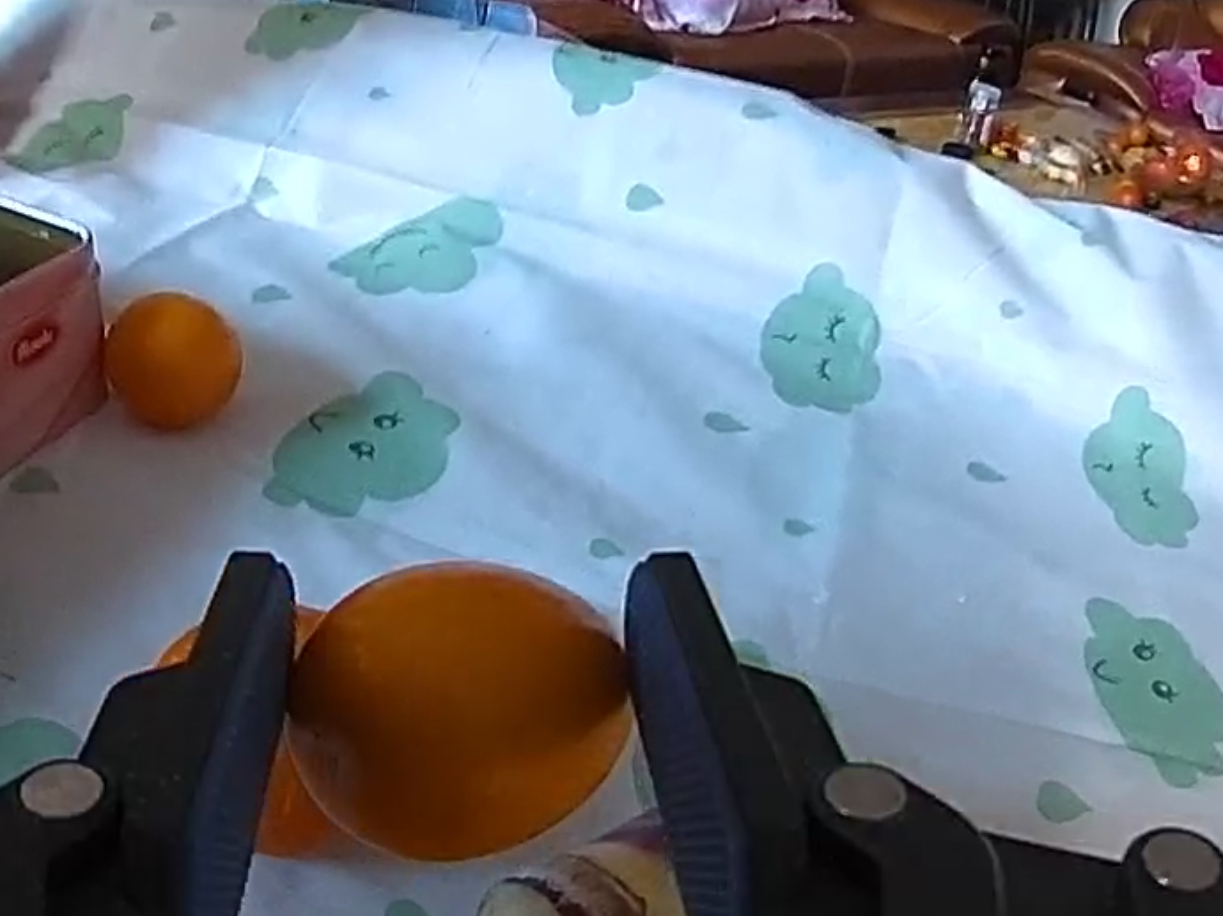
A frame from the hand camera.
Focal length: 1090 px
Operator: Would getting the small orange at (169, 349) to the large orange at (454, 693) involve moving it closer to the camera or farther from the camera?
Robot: Closer.
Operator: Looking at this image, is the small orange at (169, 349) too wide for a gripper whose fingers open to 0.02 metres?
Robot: Yep.
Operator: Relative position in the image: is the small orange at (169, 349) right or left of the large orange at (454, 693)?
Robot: Left.
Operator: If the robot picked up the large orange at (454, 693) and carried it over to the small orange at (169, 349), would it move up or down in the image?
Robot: Up.
